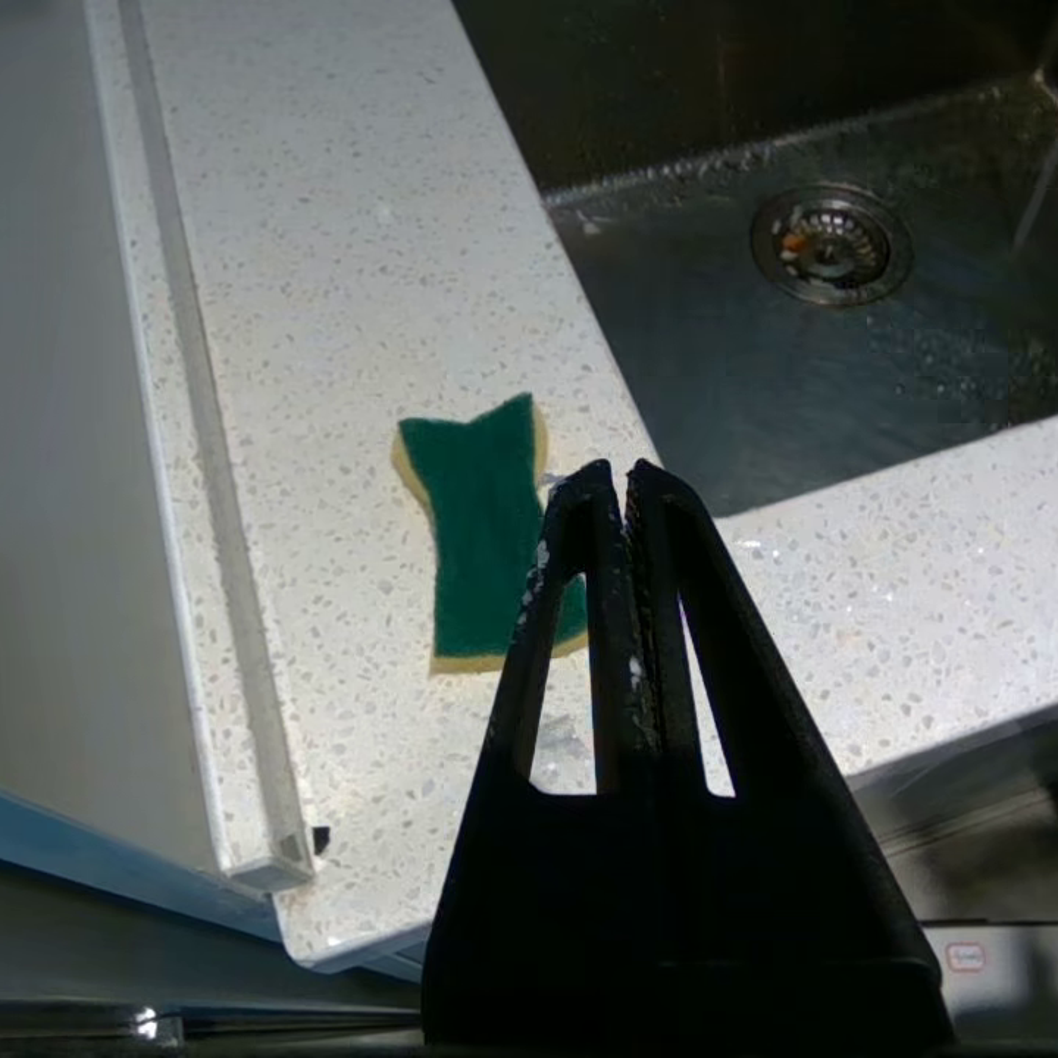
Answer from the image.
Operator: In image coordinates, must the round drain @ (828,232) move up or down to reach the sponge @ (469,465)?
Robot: down
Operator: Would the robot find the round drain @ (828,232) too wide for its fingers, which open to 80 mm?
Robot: yes
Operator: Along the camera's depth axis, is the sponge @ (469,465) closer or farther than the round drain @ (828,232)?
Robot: closer
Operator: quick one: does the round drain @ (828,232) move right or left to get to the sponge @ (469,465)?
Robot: left
